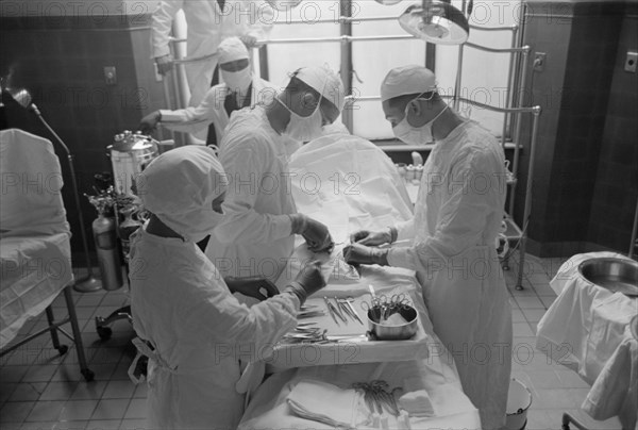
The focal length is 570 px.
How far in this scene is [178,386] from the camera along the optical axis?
176 centimetres

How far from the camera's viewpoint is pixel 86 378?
3.26 meters

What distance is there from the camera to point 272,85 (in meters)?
3.94

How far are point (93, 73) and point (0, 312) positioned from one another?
79.9 inches

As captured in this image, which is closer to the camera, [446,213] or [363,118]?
[446,213]

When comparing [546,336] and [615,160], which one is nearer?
[546,336]

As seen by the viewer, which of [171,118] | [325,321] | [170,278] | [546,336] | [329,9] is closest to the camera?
[170,278]

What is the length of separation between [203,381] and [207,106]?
2.51m

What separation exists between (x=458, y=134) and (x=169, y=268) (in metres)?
1.20

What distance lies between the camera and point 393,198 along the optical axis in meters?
3.17

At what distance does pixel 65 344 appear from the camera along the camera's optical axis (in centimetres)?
362

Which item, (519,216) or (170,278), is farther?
(519,216)

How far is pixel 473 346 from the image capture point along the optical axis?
2.27m

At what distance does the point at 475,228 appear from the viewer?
208 cm

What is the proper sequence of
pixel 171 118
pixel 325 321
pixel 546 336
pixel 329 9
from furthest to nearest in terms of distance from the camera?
pixel 329 9 > pixel 171 118 > pixel 546 336 > pixel 325 321

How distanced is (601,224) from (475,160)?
2897 millimetres

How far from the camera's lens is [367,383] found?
172cm

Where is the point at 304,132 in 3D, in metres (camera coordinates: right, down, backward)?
(-0.06, -0.34, -2.36)

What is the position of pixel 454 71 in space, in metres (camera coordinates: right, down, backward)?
(1.13, -1.19, -4.75)

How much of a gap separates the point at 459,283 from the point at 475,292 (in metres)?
0.08

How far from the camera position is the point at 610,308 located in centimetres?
227

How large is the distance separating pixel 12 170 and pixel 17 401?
1255 millimetres

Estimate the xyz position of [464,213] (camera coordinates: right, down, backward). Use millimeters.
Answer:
(519, -6, -2047)
